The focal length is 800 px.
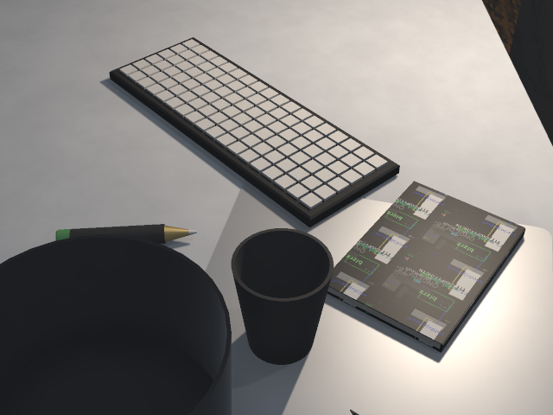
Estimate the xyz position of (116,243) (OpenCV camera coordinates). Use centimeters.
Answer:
(-12.3, 2.7, 61.1)

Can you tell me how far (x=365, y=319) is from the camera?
0.700 metres

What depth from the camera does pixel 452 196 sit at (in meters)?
0.827

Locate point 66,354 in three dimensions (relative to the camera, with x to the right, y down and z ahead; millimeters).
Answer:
(-175, 122, 662)

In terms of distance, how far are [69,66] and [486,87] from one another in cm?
52.2

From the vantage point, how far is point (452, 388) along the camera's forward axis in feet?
2.123

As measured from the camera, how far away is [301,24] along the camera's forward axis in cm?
109.8

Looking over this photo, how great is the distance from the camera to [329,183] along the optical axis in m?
0.813

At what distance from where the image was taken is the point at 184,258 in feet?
1.940

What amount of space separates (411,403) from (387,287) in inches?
4.53

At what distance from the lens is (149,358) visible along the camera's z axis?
2.166 feet

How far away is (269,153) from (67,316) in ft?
0.969

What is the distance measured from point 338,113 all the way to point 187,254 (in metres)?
0.284

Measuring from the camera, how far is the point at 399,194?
83.0 centimetres

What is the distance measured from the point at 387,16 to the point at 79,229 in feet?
1.878

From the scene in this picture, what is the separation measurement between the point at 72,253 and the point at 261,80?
0.420 meters

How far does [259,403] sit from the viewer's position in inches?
24.94

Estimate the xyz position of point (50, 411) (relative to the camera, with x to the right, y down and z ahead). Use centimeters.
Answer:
(-17.6, 15.9, 62.0)
